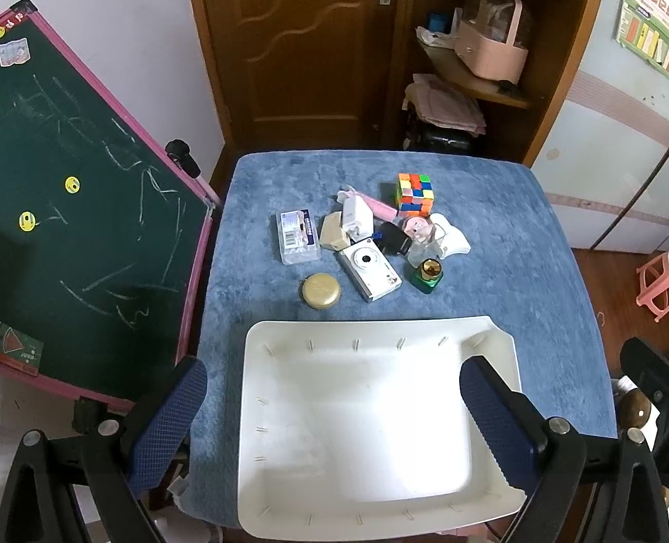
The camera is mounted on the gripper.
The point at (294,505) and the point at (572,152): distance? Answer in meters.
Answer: Just about 1.206 meters.
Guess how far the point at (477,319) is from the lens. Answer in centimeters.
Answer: The camera is 34.0 centimeters from the point at (477,319).
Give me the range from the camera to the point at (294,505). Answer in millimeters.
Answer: Maybe 302 millimeters.
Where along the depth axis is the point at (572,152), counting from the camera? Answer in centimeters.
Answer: Roughly 79.9 centimeters from the viewpoint.
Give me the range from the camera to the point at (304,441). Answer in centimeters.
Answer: Looks like 34.5 centimeters.
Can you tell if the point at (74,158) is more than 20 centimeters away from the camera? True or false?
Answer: True
